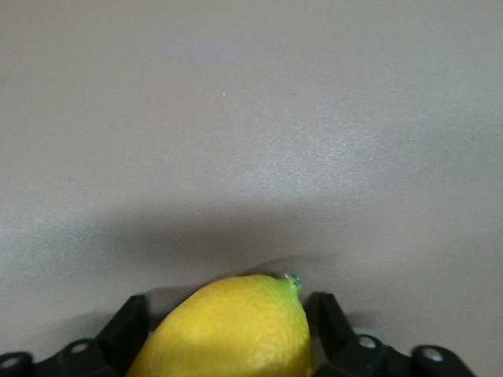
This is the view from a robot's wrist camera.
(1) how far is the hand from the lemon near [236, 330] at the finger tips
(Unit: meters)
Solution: 0.055
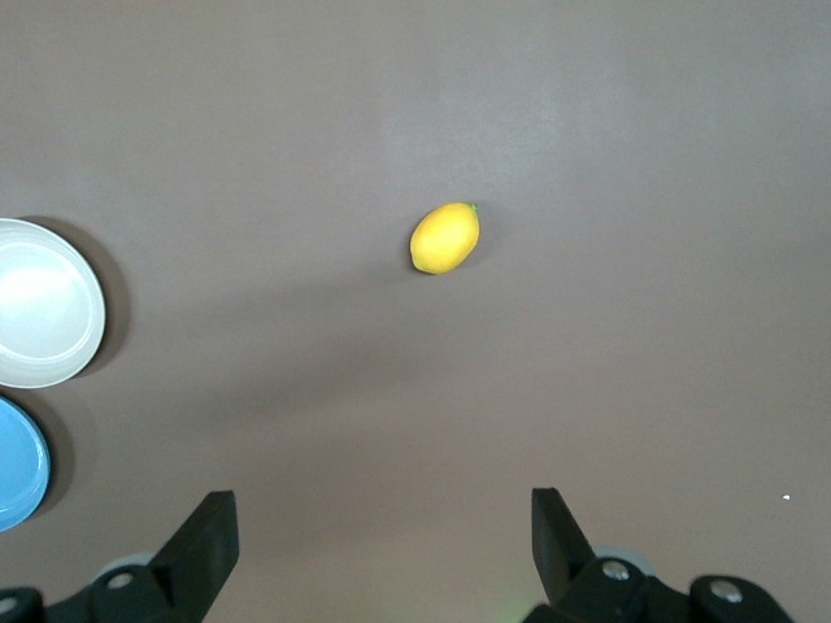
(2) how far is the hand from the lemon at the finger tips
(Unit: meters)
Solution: 0.393
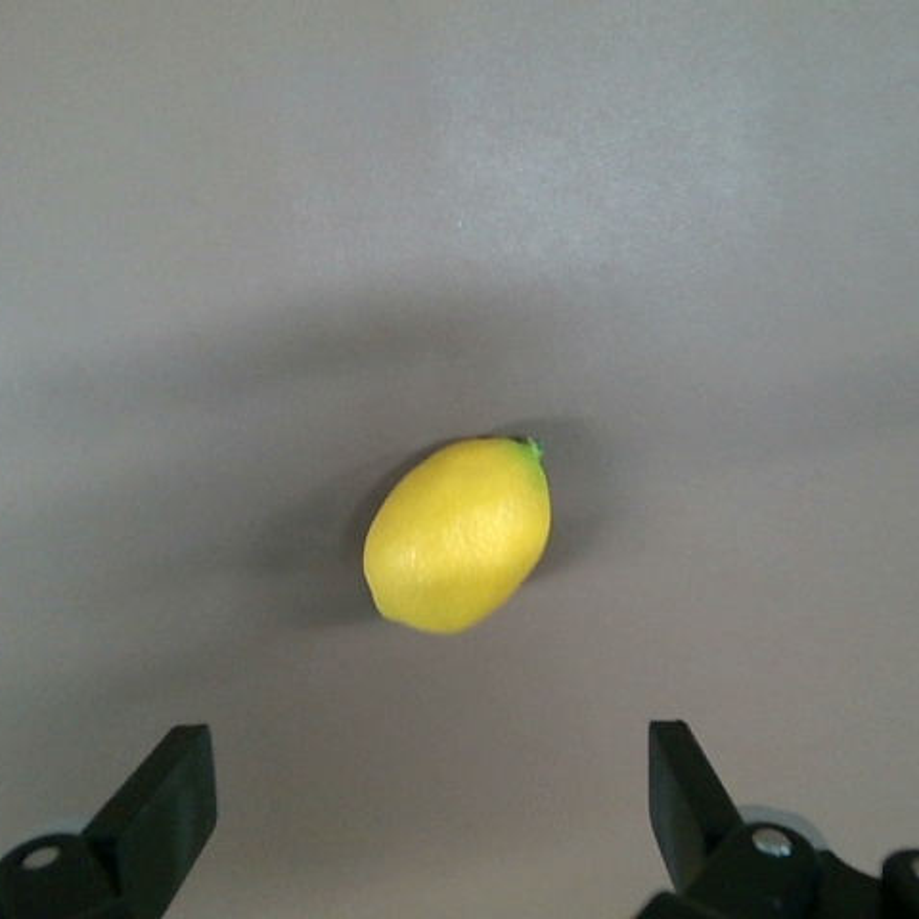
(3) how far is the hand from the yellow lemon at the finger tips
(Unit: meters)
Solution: 0.119
